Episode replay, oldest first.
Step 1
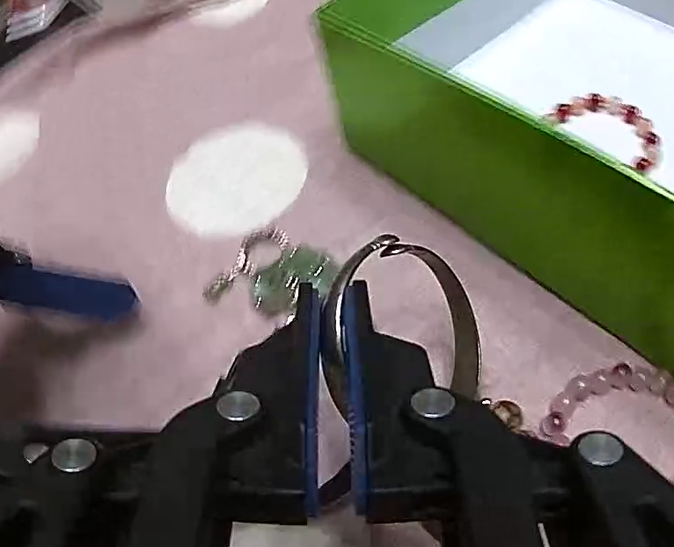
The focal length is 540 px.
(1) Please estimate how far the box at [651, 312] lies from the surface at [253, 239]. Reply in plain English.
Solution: Around 15.8 cm.
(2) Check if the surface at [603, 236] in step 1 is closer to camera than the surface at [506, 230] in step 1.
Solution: Yes
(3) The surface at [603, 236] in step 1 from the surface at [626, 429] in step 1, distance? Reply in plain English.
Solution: That's roughly 6.6 cm.
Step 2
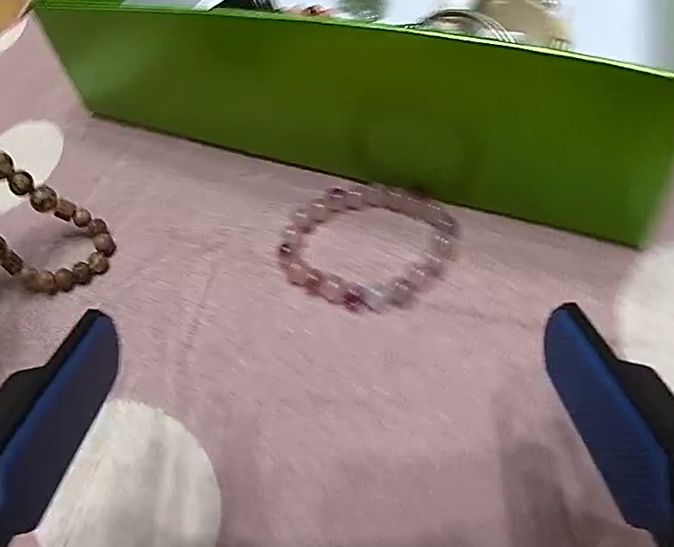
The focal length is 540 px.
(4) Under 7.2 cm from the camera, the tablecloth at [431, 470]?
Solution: No
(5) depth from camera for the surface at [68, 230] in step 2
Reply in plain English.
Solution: Roughly 22.0 cm from the viewpoint.
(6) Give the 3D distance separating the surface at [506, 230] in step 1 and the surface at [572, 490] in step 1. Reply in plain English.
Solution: Around 12.7 cm.
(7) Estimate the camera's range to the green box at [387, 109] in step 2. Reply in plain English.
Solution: Approximately 16.4 cm.
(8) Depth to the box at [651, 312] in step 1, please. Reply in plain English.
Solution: Its depth is about 14.7 cm.
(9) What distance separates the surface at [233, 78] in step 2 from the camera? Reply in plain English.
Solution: I'd say 18.3 cm.
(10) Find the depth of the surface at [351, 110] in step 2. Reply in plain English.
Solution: Approximately 17.2 cm.
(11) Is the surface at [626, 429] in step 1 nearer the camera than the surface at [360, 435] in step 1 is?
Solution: No
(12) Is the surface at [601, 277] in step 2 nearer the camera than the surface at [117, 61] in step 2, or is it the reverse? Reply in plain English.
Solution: The nearer one is the surface at [601, 277] in step 2.
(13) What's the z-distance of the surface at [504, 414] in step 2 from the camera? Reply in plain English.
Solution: It's 15.1 cm away.
